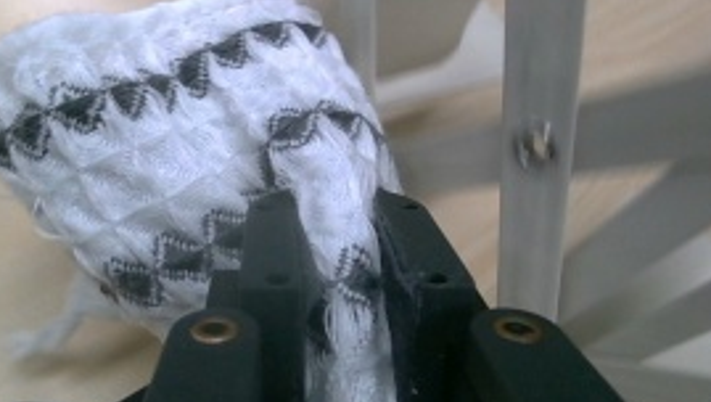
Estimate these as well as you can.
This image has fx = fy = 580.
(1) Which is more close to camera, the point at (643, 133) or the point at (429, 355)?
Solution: point at (429, 355)
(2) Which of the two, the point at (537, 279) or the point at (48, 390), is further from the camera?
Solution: point at (48, 390)
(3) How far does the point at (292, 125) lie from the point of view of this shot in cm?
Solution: 11.1
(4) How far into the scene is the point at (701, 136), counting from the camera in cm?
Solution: 9.8
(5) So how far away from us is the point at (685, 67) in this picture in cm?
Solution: 31.6
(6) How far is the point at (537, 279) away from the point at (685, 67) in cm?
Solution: 24.5
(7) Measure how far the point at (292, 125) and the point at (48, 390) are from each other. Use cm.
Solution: 10.8
